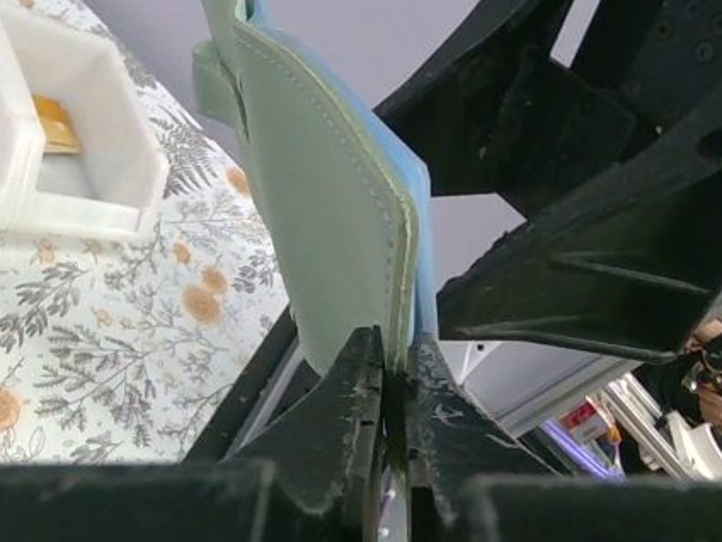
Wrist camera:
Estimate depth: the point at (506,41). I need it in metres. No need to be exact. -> I'd estimate 0.22 m.
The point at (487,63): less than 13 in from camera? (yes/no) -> Yes
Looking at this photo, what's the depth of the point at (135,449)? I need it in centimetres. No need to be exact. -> Close to 51 cm.
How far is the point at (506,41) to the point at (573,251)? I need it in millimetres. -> Roughly 78 mm in a straight line.
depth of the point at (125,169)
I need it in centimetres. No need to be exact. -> I'd estimate 61 cm.
